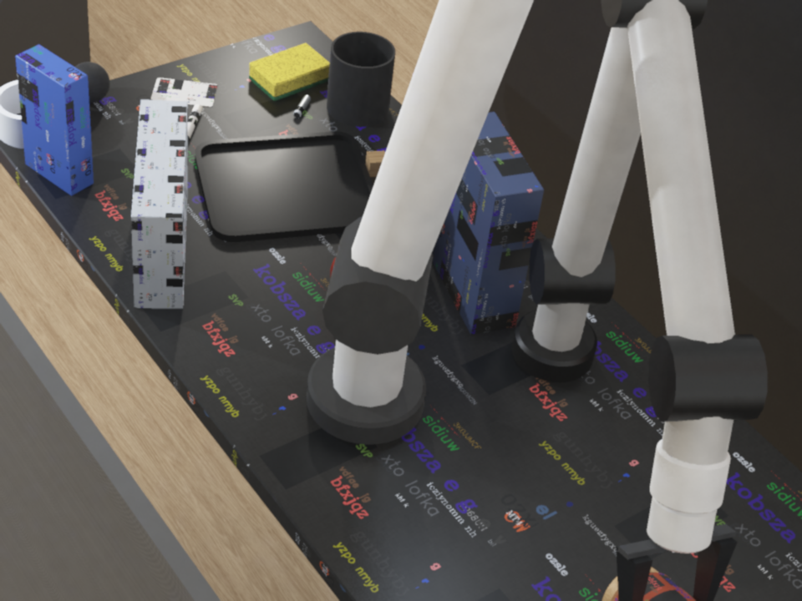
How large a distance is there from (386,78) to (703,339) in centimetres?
89.0

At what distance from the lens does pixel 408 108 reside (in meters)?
1.423

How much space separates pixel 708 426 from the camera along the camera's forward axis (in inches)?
51.33

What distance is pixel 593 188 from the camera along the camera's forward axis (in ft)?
5.192

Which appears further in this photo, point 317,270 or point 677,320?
point 317,270

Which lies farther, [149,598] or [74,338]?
[74,338]

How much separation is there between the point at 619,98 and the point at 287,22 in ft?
8.428

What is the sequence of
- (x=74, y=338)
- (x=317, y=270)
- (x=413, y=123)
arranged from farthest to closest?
(x=74, y=338)
(x=317, y=270)
(x=413, y=123)

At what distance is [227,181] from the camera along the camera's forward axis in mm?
1989

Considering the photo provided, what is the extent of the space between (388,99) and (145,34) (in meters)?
1.894

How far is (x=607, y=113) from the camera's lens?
4.948 ft

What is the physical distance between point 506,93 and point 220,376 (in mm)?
959

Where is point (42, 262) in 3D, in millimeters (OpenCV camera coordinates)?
(-758, -80, 3197)

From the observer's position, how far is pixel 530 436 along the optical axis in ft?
5.626

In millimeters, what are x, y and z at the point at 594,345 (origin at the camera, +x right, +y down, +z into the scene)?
(228, 54, 1783)

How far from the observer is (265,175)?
6.578ft

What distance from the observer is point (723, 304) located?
1313 millimetres
